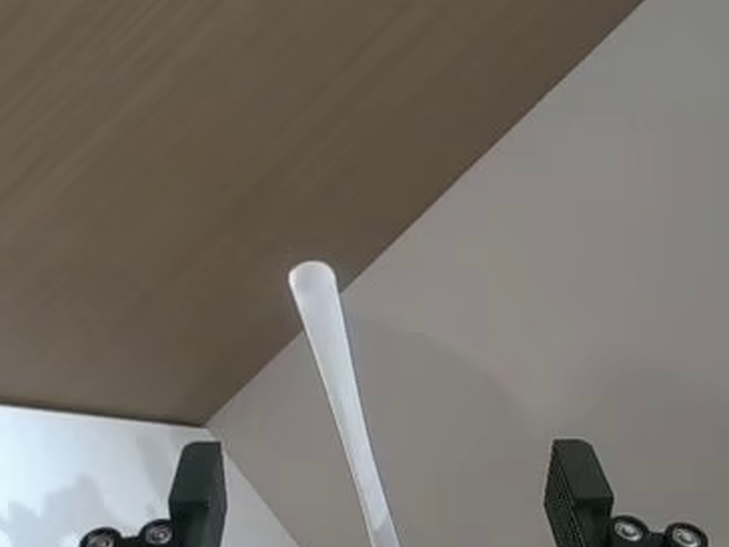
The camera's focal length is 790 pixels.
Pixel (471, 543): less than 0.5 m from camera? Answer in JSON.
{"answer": false}
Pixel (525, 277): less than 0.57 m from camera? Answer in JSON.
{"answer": false}
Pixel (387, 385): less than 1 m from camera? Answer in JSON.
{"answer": true}
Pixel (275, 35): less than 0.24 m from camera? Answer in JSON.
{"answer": false}
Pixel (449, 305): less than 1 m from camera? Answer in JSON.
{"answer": true}
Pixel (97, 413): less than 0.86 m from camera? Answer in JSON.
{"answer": true}
